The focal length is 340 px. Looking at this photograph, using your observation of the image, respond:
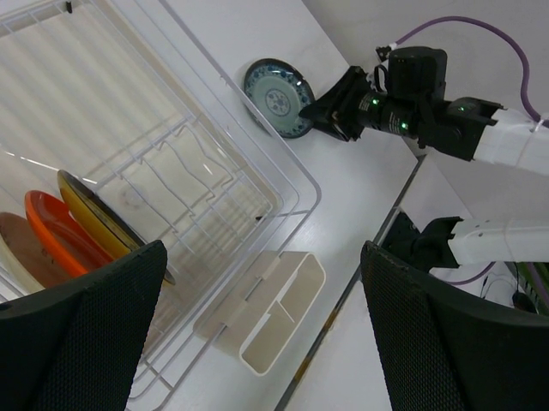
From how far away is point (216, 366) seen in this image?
0.455 meters

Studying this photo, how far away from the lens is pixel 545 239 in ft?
1.437

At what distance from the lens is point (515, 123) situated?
1.278 feet

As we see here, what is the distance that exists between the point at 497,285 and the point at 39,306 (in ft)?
3.359

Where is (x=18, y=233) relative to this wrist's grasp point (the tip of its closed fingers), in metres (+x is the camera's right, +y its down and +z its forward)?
(-0.189, 0.002, 0.105)

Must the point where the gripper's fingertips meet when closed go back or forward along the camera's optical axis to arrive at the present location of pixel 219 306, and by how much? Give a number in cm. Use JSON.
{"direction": "forward", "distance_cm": 21.2}

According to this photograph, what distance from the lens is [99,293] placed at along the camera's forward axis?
0.093 meters

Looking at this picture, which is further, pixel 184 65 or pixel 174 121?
pixel 184 65

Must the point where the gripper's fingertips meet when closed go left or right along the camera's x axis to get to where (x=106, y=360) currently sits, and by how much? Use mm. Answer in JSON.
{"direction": "left", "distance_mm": 42}

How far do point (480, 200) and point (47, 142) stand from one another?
0.878 m

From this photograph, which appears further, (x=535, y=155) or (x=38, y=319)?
(x=535, y=155)

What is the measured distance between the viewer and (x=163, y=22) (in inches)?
20.24

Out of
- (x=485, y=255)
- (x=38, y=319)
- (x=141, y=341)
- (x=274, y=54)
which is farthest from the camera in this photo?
(x=274, y=54)

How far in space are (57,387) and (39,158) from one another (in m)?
0.383

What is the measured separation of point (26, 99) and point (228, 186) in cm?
26.1

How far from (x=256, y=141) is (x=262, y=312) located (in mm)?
324

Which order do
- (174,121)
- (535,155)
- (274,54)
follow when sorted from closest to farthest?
(535,155), (174,121), (274,54)

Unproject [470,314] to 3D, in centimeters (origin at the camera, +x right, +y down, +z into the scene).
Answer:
(4.1, 2.2, 7.0)

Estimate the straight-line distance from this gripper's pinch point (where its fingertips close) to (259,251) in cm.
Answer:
27.0

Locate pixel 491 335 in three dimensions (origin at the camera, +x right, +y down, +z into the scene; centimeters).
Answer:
(3.7, 2.2, 5.7)

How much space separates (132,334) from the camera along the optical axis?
0.113 metres

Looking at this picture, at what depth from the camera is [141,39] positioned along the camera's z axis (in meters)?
0.489

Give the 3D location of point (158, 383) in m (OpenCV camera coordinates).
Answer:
(-0.144, 0.217, 0.414)

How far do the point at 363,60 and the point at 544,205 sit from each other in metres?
0.511

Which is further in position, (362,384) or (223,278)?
(362,384)

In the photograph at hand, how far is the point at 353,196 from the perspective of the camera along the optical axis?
0.656 metres

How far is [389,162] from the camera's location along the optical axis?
73.1 centimetres
